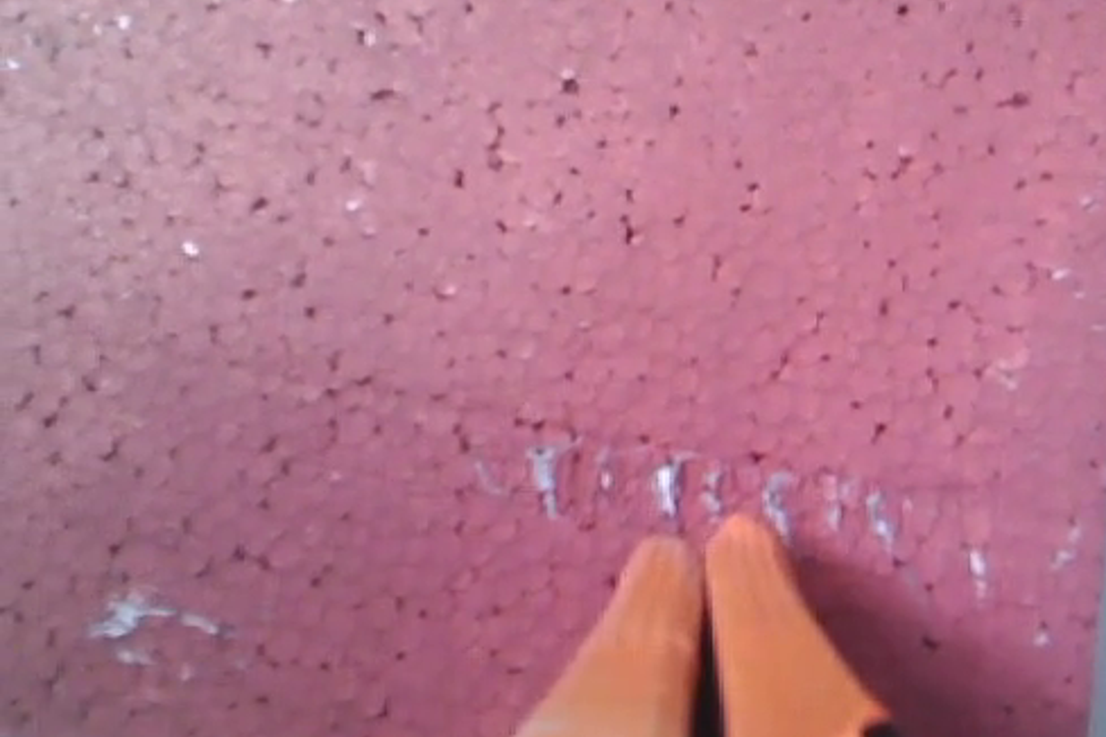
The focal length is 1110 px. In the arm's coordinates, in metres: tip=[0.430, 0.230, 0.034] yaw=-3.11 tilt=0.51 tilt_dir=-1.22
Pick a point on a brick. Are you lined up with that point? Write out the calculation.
Brick: at (464, 243)
Going straight down, the gripper lands at: (711, 618)
Gap right in the image ≈ -0.031 m
Gap up in the image ≈ 0.042 m
Image right, in the arm's axes = (cos(yaw), sin(yaw)) = (cos(-3.11), sin(-3.11)) = (-1.000, -0.032)
Image up, in the arm's axes = (-sin(yaw), cos(yaw)) = (0.032, -1.000)
Move = gap right · image right + gap up · image up = -0.031 · (-1.000, -0.032) + 0.042 · (0.032, -1.000) = (0.032, -0.041) m
Goal = tip + move = (0.430, 0.230) + (0.032, -0.041) = (0.462, 0.189) m
Length of the move = √(0.032² + (-0.041)²) = 0.052 m
Lined up (within 0.02 m)? 0.052 ≥ 0.02, so no
